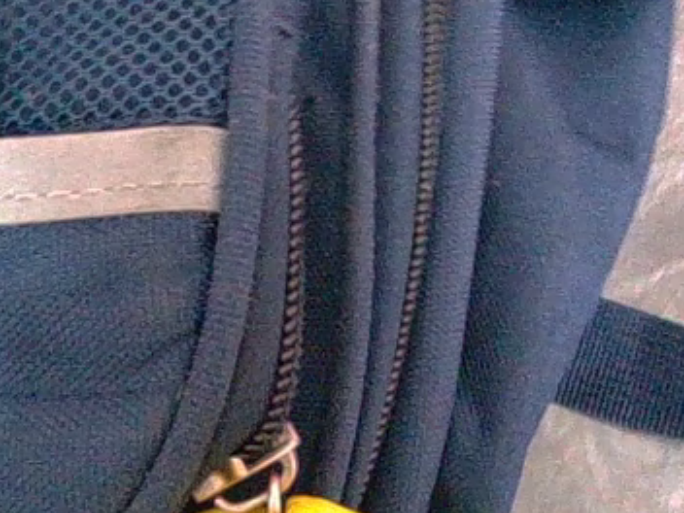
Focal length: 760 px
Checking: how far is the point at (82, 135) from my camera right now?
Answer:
7.6 cm
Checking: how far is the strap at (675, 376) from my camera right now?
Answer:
15.8 cm
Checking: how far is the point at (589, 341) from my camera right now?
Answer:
16.0 cm
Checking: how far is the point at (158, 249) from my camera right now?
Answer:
7.8 cm
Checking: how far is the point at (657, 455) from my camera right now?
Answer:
15.5 cm
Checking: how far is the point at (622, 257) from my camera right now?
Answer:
16.7 cm
